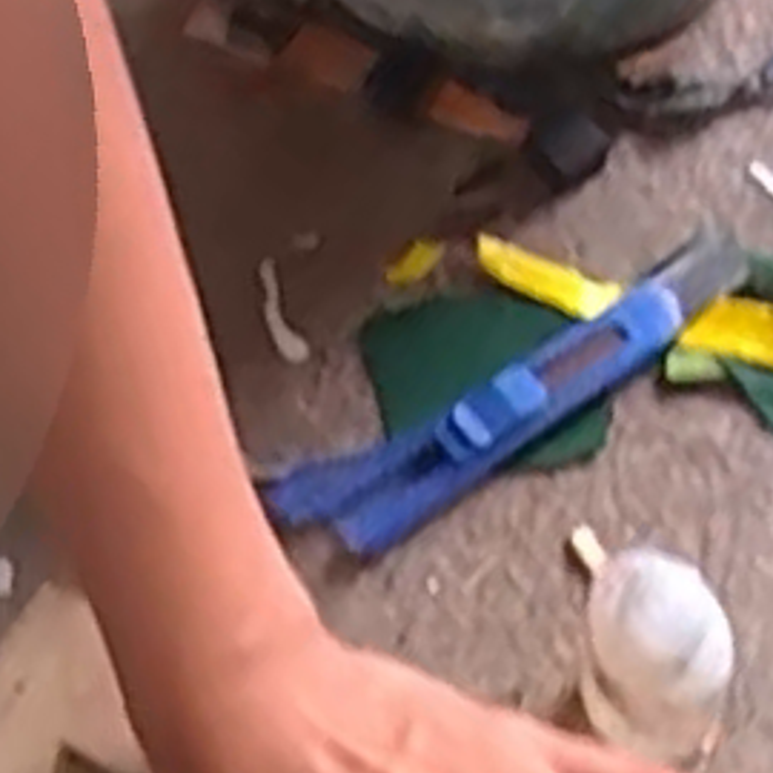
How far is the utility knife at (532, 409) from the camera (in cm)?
50.7
